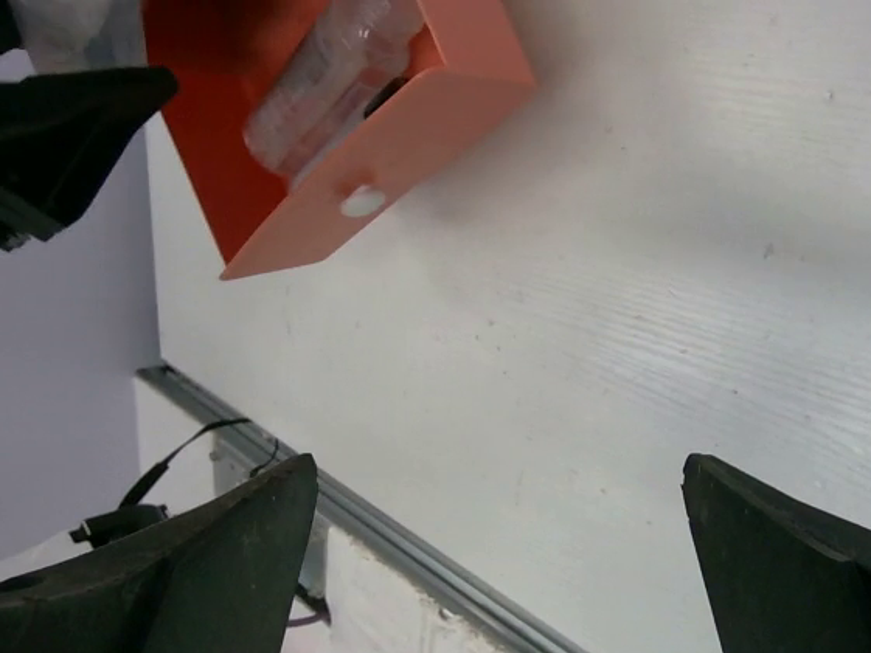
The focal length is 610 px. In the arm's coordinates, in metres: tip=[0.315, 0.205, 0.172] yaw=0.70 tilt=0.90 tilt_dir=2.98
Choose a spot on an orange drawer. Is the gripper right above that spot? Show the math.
Orange drawer: pixel (225, 47)
Where the gripper would land: (747, 361)
Gap right in the picture ≈ -0.278 m
Gap up in the picture ≈ 0.171 m
Picture right, in the arm's axes = (cos(yaw), sin(yaw)) = (cos(0.70), sin(0.70)) = (0.765, 0.644)
Picture up, in the arm's axes = (-sin(yaw), cos(yaw)) = (-0.644, 0.765)
Move = gap right × picture right + gap up × picture up = -0.278 × (0.765, 0.644) + 0.171 × (-0.644, 0.765) = (-0.323, -0.048) m
Goal = tip + move = (0.315, 0.205) + (-0.323, -0.048) = (-0.008, 0.157) m
Distance to move = √((-0.323)² + (-0.048)²) = 0.327 m
Lined up (within 0.02 m)? 0.327 ≥ 0.02, so no
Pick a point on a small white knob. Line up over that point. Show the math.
Small white knob: pixel (367, 200)
Where the gripper would land: (747, 361)
Gap right in the picture ≈ -0.143 m
Gap up in the picture ≈ 0.076 m
Picture right, in the arm's axes = (cos(yaw), sin(yaw)) = (cos(0.70), sin(0.70)) = (0.765, 0.644)
Picture up, in the arm's axes = (-sin(yaw), cos(yaw)) = (-0.644, 0.765)
Move = gap right × picture right + gap up × picture up = -0.143 × (0.765, 0.644) + 0.076 × (-0.644, 0.765) = (-0.158, -0.034) m
Goal = tip + move = (0.315, 0.205) + (-0.158, -0.034) = (0.157, 0.171) m
Distance to move = √((-0.158)² + (-0.034)²) = 0.162 m
Lined up before the move (within 0.02 m)? 0.162 ≥ 0.02, so no
